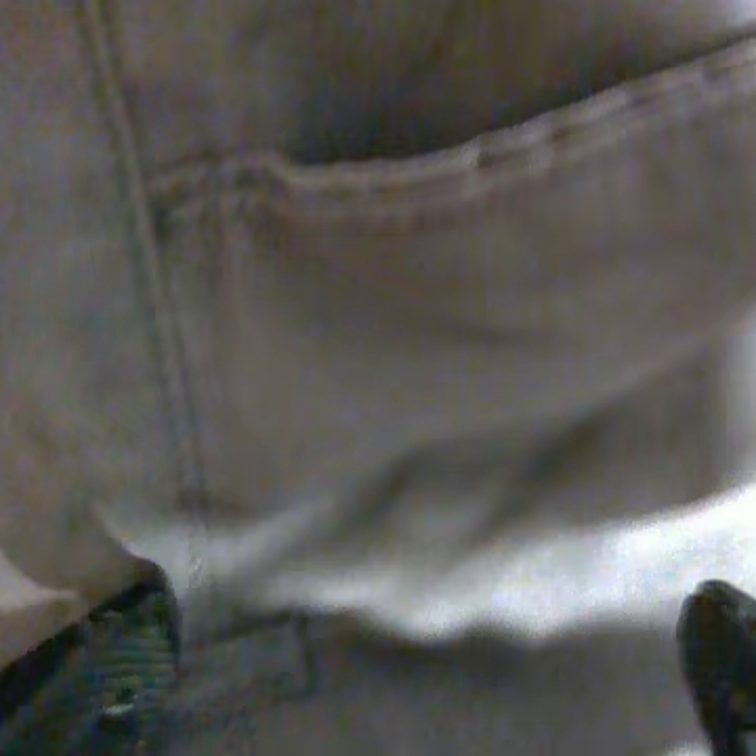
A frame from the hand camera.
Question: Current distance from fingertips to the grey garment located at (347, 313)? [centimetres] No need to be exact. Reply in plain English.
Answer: 5 cm from the fingertips.

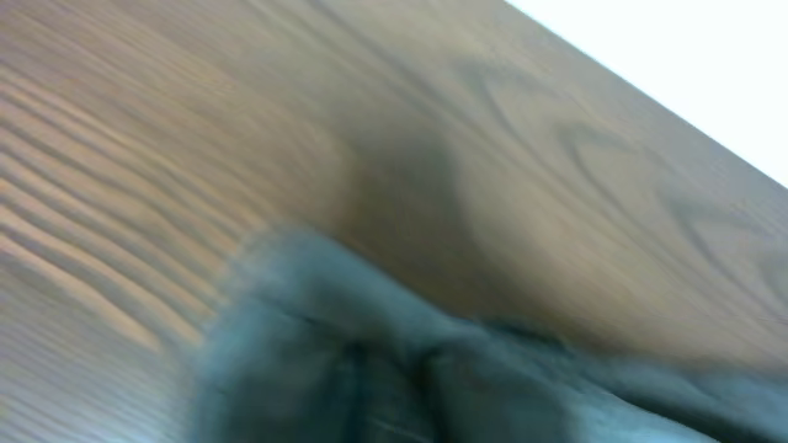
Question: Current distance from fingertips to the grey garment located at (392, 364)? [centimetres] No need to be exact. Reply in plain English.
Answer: 12 cm from the fingertips.

